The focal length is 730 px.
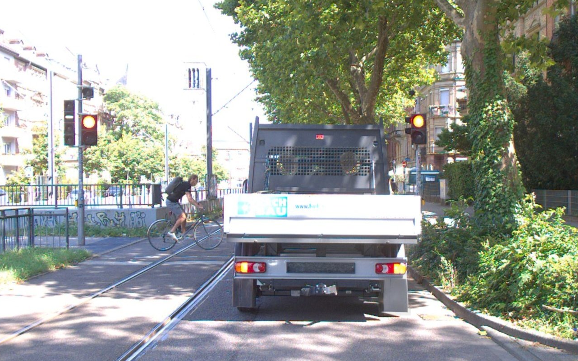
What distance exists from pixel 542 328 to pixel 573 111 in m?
20.6

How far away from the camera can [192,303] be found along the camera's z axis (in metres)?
9.71

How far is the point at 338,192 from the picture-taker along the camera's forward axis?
9.52 m

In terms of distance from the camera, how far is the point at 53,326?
8.05 m

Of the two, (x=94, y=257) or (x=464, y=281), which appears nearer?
(x=464, y=281)

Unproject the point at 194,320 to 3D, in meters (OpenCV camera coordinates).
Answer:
(-1.07, 1.50, 8.22)

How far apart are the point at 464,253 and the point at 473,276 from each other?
2112mm

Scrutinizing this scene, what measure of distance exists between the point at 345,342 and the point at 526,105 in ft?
73.9

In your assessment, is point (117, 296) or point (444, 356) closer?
point (444, 356)

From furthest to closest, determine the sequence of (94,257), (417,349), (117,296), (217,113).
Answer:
(217,113) > (94,257) > (117,296) > (417,349)

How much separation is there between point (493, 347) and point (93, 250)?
11.9 metres

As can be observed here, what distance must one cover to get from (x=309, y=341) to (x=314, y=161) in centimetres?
322

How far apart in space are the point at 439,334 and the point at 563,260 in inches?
59.7

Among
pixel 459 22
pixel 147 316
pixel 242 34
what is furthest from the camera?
pixel 242 34

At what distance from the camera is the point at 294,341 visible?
7.46 meters

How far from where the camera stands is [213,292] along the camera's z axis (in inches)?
403

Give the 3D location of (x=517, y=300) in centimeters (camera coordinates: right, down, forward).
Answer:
(257, 129, 808)

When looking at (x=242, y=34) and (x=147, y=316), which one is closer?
(x=147, y=316)

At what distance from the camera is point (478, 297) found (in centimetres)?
872

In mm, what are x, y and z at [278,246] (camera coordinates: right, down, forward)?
(-114, 726, 8412)

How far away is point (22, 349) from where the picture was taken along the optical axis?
6.85 meters

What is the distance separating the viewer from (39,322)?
843cm

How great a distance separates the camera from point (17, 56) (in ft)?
266
